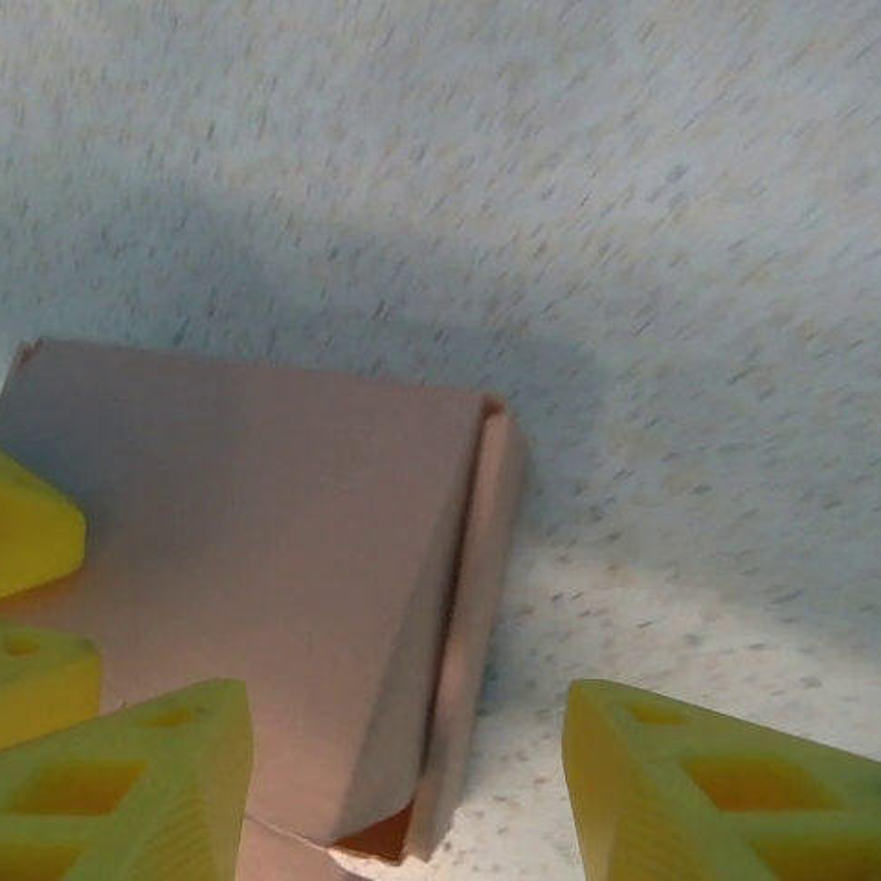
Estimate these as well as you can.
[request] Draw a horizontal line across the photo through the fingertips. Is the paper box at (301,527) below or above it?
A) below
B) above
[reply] B
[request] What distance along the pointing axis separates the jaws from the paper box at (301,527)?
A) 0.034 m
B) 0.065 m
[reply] B
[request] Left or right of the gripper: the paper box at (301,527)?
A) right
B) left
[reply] B
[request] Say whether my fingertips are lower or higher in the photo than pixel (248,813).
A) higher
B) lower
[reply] A
